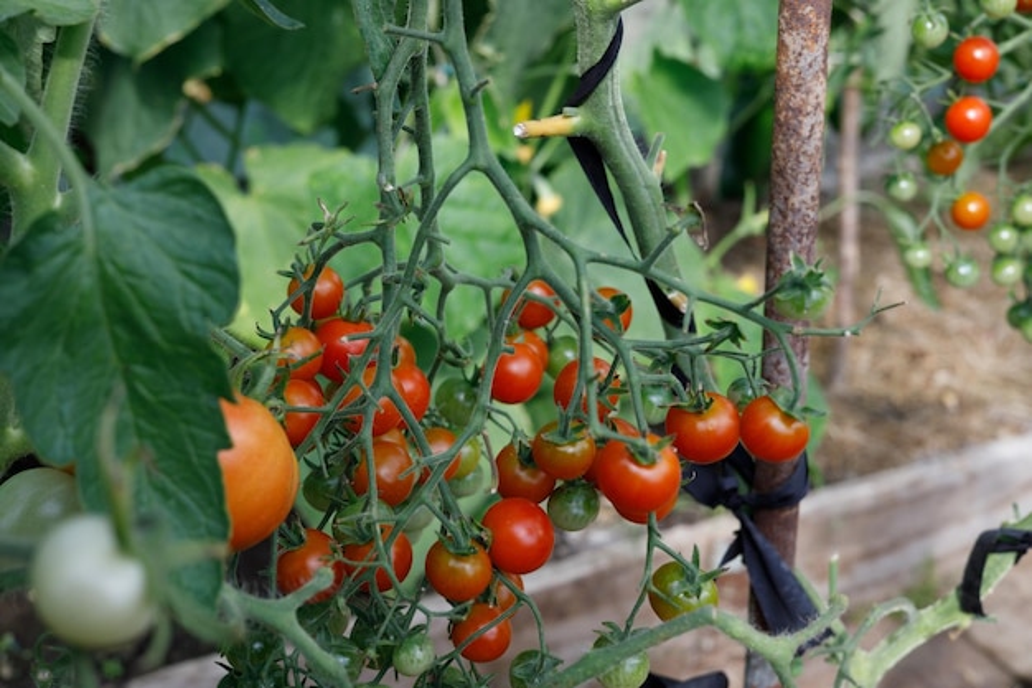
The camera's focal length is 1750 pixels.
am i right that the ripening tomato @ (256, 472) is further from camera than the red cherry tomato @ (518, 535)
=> Nope
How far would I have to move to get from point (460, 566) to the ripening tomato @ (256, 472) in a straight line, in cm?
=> 12.4
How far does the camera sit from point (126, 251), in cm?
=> 56.6
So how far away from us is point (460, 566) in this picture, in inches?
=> 26.9
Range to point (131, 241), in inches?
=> 22.3
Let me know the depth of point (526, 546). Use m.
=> 0.691
